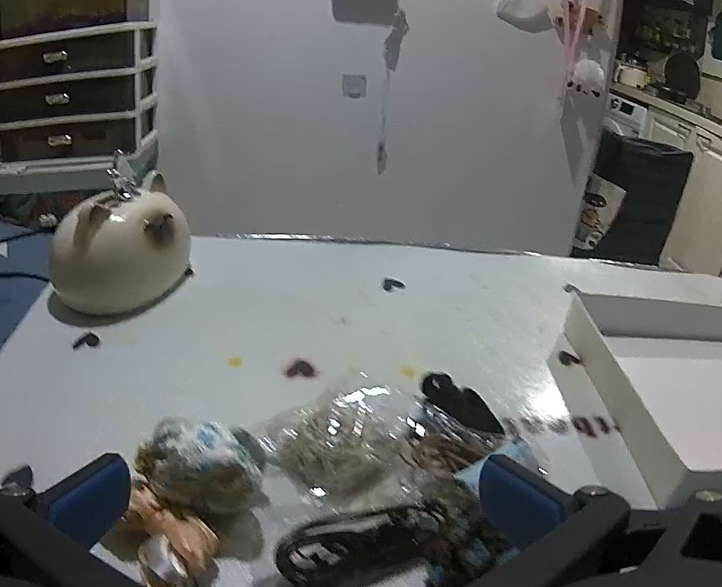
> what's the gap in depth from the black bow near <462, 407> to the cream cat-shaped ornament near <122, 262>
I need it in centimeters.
8.4cm
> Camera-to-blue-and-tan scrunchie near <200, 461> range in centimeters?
29.8cm
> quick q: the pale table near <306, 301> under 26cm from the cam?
nope
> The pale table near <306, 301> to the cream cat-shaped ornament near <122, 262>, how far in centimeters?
20.6cm
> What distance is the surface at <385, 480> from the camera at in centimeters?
38.3cm
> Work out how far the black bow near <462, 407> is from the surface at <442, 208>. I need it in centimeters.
101.8cm
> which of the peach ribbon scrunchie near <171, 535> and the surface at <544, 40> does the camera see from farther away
the surface at <544, 40>
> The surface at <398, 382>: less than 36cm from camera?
nope
